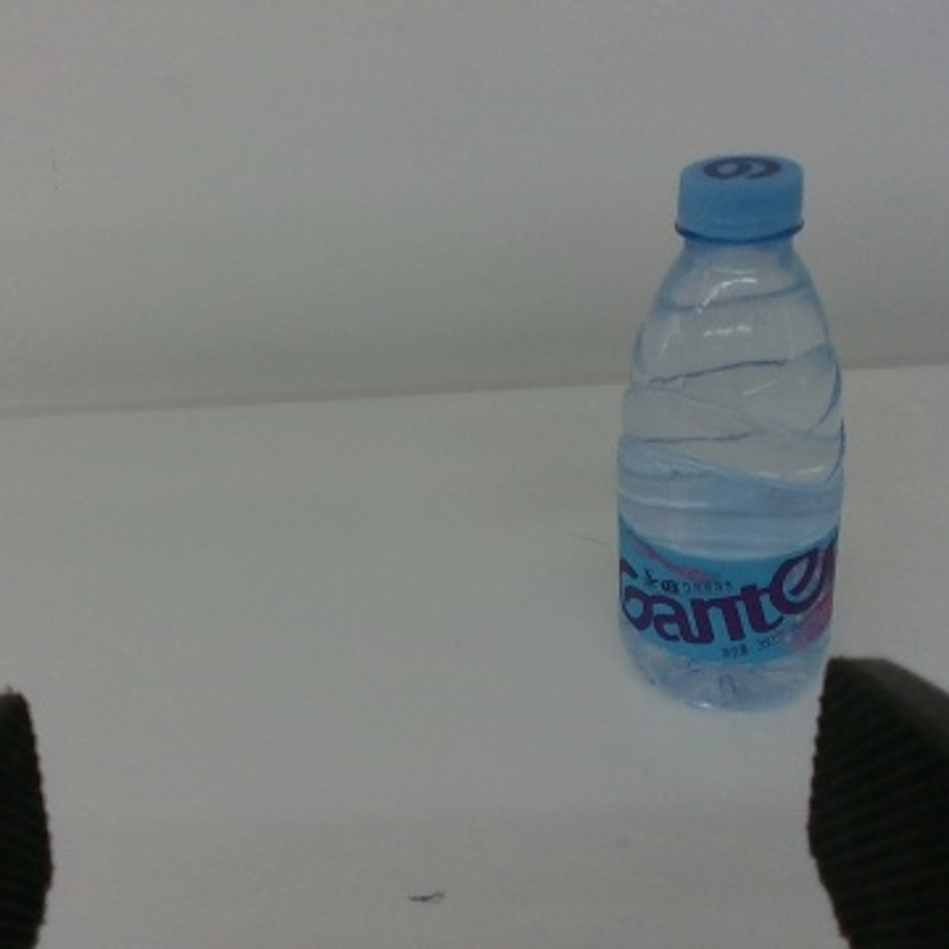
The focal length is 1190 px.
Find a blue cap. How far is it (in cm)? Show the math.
Location: (742, 188)
Edge pixels: (678, 199), (800, 199)
Apparent span = 800 - 678 = 122 px
True span ≈ 3.0 cm
Distance from the camera = focal length × true span / apparent span = 1190 × 3.0 / 122 = 29.3 cm
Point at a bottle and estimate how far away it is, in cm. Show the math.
Location: (731, 452)
Edge pixels: (730, 156), (730, 707)
Apparent span = 707 - 156 = 551 px
True span ≈ 15.9 cm
Distance from the camera = focal length × true span / apparent span = 1190 × 15.9 / 551 = 34.3 cm
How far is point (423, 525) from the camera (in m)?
0.500
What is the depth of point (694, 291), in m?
0.323
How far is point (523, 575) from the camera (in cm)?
46.0
